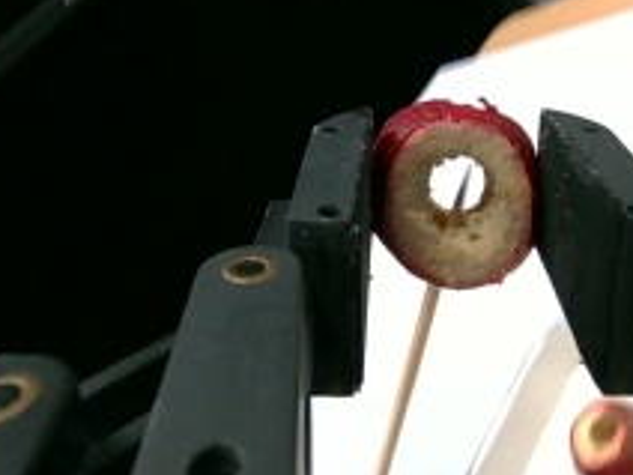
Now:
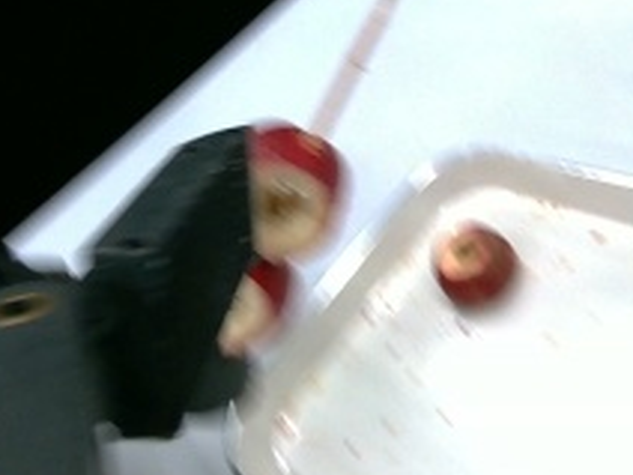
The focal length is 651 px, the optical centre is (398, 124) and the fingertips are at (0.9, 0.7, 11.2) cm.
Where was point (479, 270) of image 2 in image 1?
[625, 462]
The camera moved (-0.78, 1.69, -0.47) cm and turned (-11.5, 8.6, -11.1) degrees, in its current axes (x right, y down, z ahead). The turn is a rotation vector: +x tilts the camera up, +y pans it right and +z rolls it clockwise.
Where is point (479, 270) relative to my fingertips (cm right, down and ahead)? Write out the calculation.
In image 1: (625, 462)
Lens distortion: small
Without the rotation = (625, 462) rotated by (11.5, -8.6, 11.1) degrees = (458, 326)
Shift in y = 326 - 270 = 56 px
Pixels from centre = 326 - 124 = 202 px
Depth = (focal length * move down - pixels from centre * move ahead) / shift = (651 * 1.69 - 202 * (-0.47)) / 56 = (1100.19 - (-94.94)) / 56 = 1195.13 / 56 = 21.3 cm
Right of the camera = (x - centre x) * depth / focal length = (479 - 398) * 21.3 / 651 = 2.7 cm
Down from the camera = (y - centre y) * depth / focal length = (270 - 124) * 21.3 / 651 = 4.8 cm
Offset = (right, down, depth) - fingertips = (2.7, 4.8, 21.3) - (0.9, 0.7, 11.2) = (1.8, 4.1, 10.1) cm
Between the fingers? no
